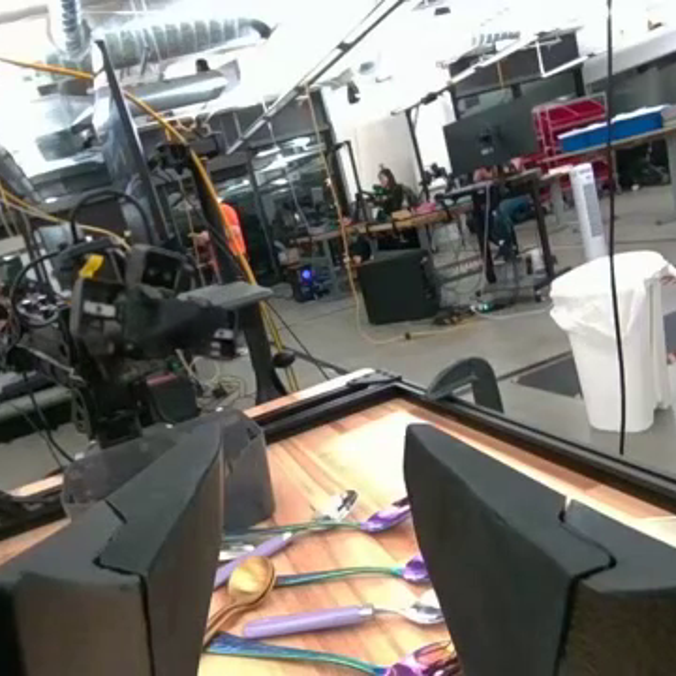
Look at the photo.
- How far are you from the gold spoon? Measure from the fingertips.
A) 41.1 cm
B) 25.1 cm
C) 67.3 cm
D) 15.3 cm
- A
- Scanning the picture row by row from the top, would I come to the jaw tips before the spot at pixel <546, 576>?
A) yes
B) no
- A
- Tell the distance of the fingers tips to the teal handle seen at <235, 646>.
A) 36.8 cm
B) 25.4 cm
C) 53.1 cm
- A
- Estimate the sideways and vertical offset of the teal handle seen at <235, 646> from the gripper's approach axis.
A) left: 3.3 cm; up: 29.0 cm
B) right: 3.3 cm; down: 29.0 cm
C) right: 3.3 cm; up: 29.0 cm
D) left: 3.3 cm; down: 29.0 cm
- D
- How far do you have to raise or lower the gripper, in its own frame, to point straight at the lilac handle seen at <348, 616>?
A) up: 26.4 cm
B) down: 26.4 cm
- B
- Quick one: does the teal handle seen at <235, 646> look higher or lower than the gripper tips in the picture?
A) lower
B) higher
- A
